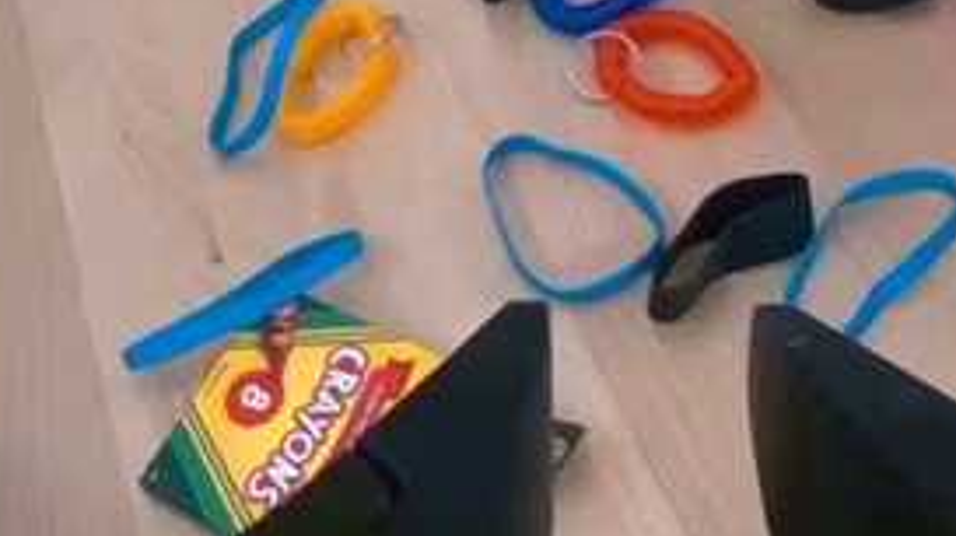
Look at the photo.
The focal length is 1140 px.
the orange coil located at x=653, y=26 grip opening (millimetres)	53
the orange coil located at x=653, y=26 distance to camera (millimetres)	394
